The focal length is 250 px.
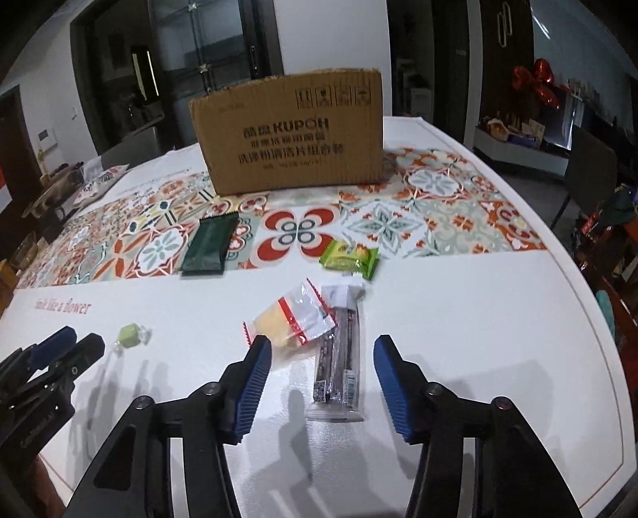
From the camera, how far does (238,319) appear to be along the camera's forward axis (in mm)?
187

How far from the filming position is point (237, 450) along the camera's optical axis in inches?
4.51

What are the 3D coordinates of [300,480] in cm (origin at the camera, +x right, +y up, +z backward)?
(-1.1, -12.5, -10.0)

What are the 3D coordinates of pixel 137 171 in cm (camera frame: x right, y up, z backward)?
(-60.9, 30.5, -64.1)

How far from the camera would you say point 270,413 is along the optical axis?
13.3 centimetres

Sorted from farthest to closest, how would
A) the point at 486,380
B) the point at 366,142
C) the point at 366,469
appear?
the point at 366,142 → the point at 486,380 → the point at 366,469

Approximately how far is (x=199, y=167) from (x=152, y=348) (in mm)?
431

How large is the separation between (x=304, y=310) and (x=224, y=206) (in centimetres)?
22.5

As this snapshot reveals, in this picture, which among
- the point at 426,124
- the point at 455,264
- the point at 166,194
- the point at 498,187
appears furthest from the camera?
the point at 426,124

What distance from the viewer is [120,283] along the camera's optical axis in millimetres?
238

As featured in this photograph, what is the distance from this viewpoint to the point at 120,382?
0.147 meters

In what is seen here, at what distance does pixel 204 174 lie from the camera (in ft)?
1.429

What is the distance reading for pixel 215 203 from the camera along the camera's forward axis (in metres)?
0.333

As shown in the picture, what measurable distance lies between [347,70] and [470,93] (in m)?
2.660

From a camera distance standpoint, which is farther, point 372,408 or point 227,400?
point 372,408

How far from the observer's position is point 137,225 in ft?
1.107

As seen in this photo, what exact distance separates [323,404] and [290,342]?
4.7cm

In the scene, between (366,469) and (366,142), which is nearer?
(366,469)

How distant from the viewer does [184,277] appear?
0.755 feet

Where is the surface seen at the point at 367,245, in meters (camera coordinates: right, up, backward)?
(0.046, 0.013, -0.232)

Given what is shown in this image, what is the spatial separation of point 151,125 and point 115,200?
2.191m

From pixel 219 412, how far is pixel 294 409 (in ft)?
0.271

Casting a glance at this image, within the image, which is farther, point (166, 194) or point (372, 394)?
point (166, 194)
